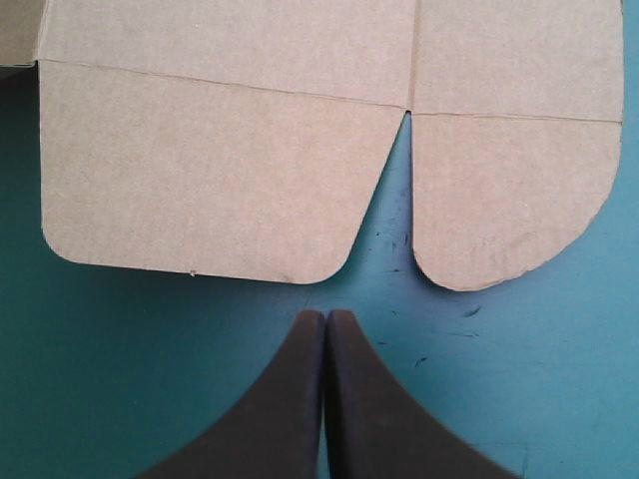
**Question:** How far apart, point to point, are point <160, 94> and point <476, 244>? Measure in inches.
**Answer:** 6.3 inches

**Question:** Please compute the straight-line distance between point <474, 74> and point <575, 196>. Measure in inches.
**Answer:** 3.0 inches

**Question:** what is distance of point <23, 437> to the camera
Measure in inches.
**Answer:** 9.4 inches

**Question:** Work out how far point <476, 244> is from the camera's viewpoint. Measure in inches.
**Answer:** 8.3 inches

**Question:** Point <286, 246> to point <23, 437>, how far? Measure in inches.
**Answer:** 6.4 inches

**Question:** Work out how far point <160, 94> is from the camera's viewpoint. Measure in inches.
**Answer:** 9.2 inches

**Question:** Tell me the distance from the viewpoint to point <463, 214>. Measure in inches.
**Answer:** 8.6 inches

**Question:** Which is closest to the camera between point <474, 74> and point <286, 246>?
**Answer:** point <286, 246>

